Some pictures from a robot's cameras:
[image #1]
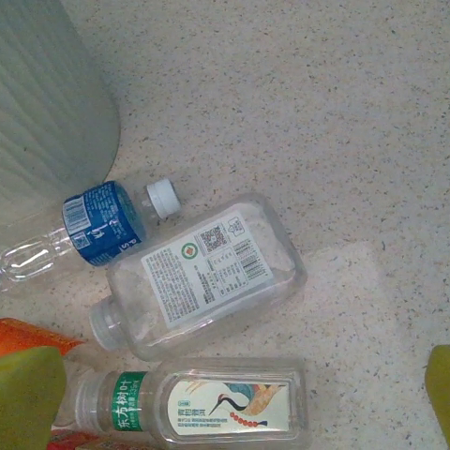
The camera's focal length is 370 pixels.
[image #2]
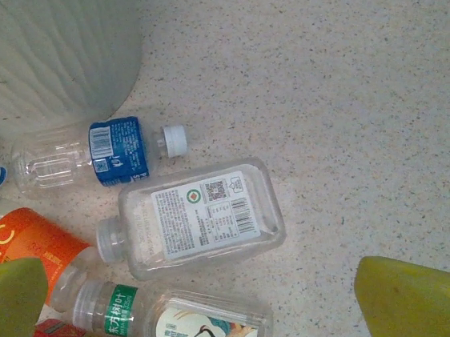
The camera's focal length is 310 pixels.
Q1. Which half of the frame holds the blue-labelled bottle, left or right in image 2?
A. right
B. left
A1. B

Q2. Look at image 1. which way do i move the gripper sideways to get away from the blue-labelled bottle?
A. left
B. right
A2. B

